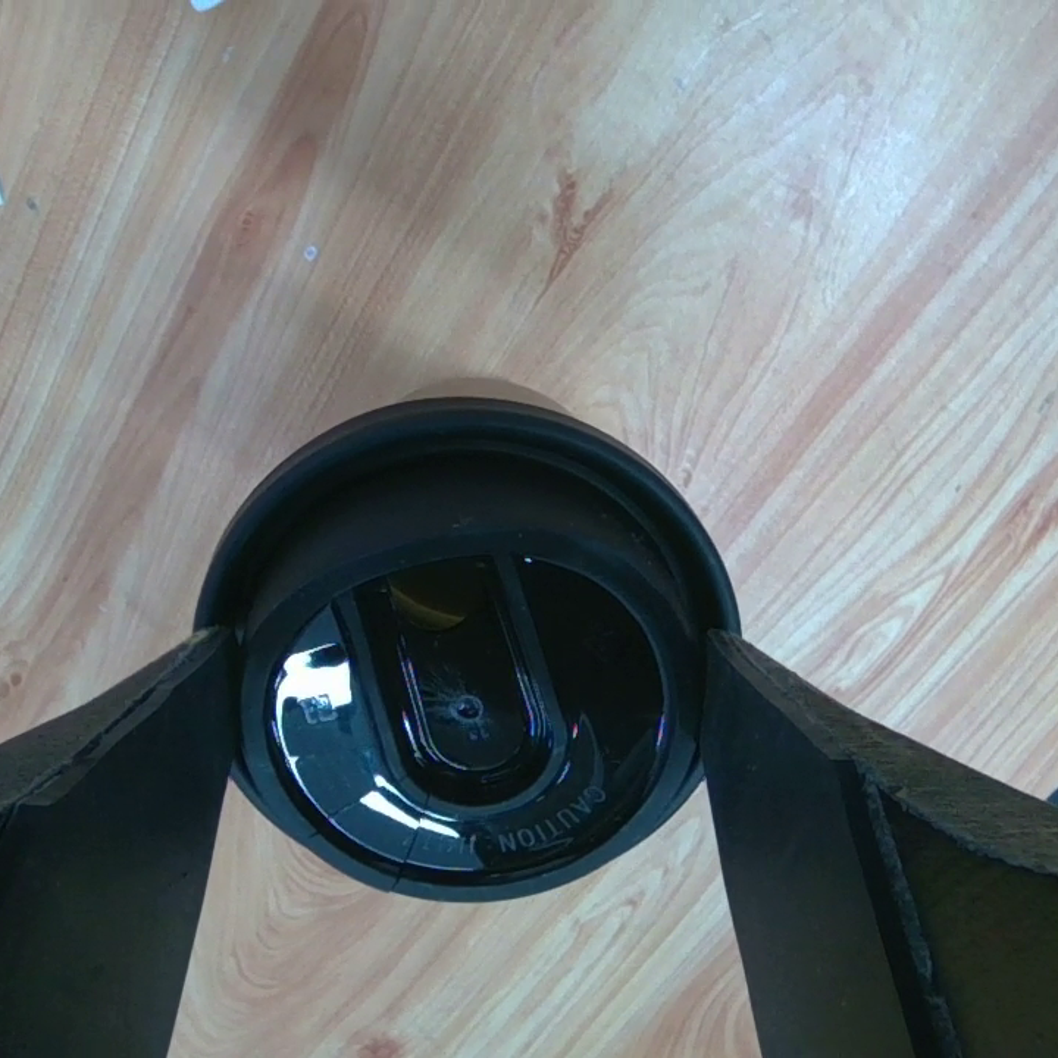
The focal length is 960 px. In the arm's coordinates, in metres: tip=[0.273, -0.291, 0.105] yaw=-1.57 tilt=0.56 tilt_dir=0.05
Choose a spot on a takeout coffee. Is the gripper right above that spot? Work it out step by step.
Takeout coffee: pixel (466, 661)
Spot straight below the gripper: (470, 659)
Error right in the image ≈ 0.000 m
Error up in the image ≈ 0.004 m
Image right, in the arm's axes = (cos(yaw), sin(yaw)) = (cos(-1.57), sin(-1.57)) = (0.001, -1.000)
Image up, in the arm's axes = (-sin(yaw), cos(yaw)) = (1.000, 0.001)
Move = error right × image right + error up × image up = 0.000 × (0.001, -1.000) + 0.004 × (1.000, 0.001) = (0.004, 0.000) m
Target = tip + move = (0.273, -0.291) + (0.004, 0.000) = (0.277, -0.291) m
Distance to move = √(0.004² + 0.000²) = 0.004 m
Lined up (within 0.02 m)? 0.004 < 0.02, so yes
